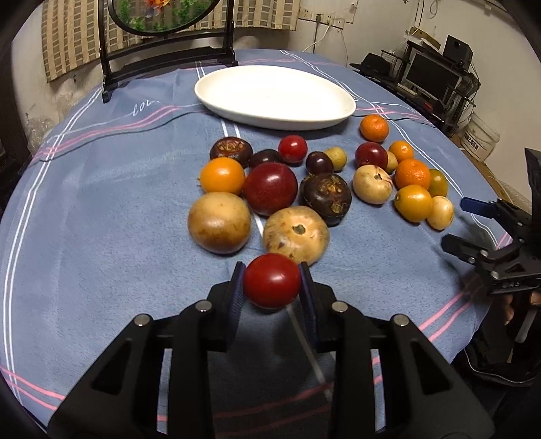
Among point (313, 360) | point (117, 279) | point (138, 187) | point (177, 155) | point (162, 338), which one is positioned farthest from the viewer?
point (177, 155)

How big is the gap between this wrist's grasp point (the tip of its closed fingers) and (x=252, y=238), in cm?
3.2

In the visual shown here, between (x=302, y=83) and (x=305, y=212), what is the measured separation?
13.20 inches

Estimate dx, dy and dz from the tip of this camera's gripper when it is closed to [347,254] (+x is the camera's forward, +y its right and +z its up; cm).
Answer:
(2.1, 6.0, 0.4)

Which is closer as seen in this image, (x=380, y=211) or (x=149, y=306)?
(x=149, y=306)

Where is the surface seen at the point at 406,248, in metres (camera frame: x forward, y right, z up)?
(0.157, 0.123, -0.031)

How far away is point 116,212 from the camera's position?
15.2 cm

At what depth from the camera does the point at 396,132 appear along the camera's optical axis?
303 mm

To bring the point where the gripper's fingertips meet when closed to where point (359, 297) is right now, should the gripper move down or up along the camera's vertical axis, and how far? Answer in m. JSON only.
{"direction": "down", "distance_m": 0.024}

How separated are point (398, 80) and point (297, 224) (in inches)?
70.60

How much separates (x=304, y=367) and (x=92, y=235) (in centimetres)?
19.5

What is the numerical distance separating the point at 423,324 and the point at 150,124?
0.379 m

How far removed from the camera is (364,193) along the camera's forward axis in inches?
7.05

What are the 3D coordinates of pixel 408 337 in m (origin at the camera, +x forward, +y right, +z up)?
(0.053, 0.050, -0.044)

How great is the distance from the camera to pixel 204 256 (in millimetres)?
141

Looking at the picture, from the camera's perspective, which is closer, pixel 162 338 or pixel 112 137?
pixel 162 338

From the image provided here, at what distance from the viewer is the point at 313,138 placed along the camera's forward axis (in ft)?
0.798

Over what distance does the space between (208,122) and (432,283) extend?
0.296 meters

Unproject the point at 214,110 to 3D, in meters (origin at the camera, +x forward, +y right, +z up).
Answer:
(0.227, -0.069, 0.128)

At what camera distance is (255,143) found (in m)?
0.224

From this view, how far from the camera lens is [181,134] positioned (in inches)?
8.91

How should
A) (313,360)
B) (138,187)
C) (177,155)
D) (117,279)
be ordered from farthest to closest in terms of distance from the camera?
1. (177,155)
2. (138,187)
3. (117,279)
4. (313,360)

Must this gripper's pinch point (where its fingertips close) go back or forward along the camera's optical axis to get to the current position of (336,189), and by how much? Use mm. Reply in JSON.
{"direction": "forward", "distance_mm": 32}

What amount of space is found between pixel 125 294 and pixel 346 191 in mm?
190

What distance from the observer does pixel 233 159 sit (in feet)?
0.545

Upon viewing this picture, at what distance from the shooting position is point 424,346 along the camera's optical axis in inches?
1.81

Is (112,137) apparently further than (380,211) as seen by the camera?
Yes
